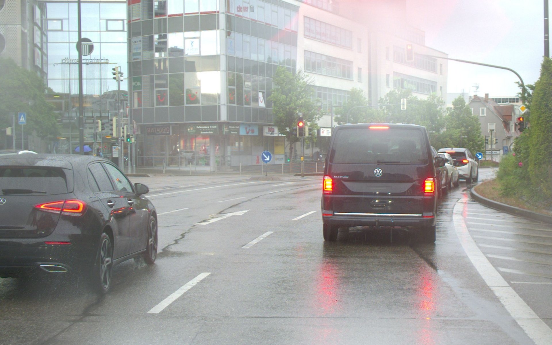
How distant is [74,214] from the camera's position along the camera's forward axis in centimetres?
933

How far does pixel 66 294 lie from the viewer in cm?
934

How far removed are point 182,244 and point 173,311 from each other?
6478mm

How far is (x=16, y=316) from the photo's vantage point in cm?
919

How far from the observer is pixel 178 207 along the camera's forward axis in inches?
948

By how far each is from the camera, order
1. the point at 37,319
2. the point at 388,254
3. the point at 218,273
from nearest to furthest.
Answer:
1. the point at 37,319
2. the point at 218,273
3. the point at 388,254

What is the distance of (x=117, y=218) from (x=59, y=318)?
108 cm

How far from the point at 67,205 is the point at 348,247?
277 inches

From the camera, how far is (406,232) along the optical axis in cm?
1535

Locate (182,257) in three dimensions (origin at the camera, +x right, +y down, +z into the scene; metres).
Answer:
(-1.25, 1.21, 13.53)

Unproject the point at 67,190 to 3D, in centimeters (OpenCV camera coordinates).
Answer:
(-194, 20, 924)

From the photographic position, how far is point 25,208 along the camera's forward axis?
928cm

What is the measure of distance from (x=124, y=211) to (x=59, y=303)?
104cm

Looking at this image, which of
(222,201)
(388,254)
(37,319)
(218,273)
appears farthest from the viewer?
(222,201)

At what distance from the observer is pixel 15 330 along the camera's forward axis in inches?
355

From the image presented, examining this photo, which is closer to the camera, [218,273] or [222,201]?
[218,273]

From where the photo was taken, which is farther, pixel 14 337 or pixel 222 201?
pixel 222 201

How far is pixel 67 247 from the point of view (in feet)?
30.1

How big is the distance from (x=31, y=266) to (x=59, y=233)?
1.38 feet

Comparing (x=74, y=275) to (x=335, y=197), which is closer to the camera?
(x=74, y=275)

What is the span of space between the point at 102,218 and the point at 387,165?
23.1 feet

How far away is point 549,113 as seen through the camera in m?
23.1

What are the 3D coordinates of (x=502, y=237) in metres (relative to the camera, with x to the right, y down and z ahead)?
(4.04, 1.19, 17.40)
